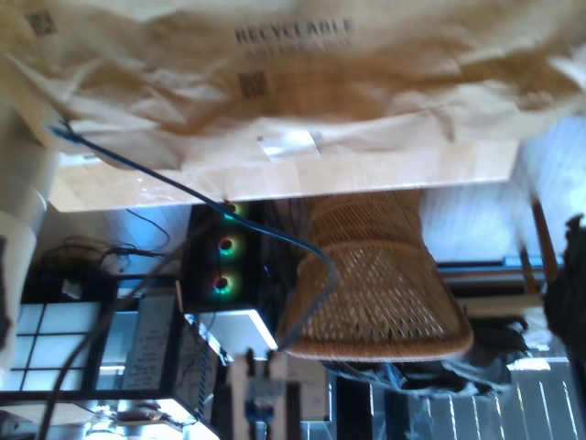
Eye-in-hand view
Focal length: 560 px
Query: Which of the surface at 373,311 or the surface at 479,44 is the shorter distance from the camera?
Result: The surface at 479,44
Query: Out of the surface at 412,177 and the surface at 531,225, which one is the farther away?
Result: The surface at 531,225
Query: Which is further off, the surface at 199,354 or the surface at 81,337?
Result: The surface at 81,337
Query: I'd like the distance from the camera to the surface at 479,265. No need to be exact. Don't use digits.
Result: Two hundred thirty-five centimetres
